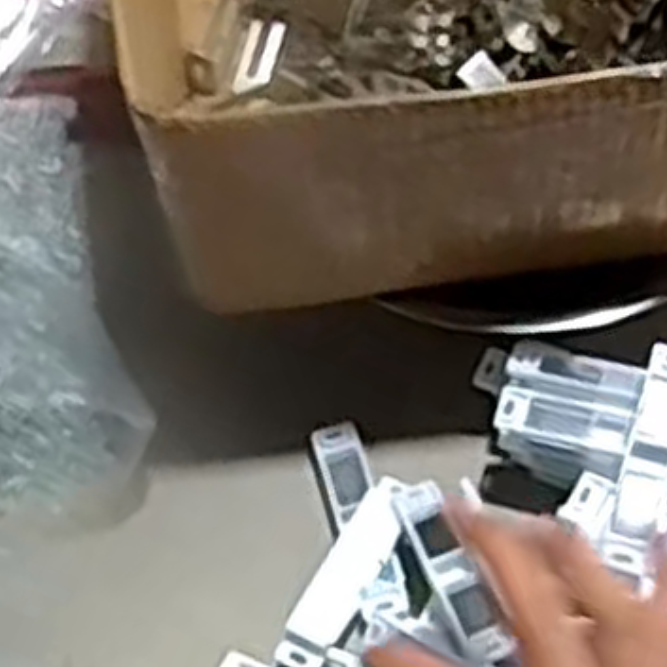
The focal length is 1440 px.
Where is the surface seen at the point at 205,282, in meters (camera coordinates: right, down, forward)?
(-0.052, -0.020, 0.593)

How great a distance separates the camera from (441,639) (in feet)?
1.858

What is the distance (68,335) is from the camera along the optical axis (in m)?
0.661

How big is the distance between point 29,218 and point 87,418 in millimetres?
94

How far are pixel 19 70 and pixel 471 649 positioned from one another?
39.4 centimetres

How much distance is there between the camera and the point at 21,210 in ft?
2.194

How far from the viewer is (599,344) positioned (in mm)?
609

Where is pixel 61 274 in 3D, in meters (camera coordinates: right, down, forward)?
(-0.121, -0.026, 0.661)

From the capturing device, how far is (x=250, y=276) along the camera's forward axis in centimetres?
59.4

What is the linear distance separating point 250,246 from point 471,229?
0.292 ft

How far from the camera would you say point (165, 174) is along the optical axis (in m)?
0.541

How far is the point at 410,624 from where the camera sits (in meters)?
0.581

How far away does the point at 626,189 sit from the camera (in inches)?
22.15

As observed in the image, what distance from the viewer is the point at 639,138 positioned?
0.533 metres

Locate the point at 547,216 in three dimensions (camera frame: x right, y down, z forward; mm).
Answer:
(86, -47, 578)

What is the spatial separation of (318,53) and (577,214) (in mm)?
139

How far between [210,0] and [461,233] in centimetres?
19.7

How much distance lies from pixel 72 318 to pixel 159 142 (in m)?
0.161
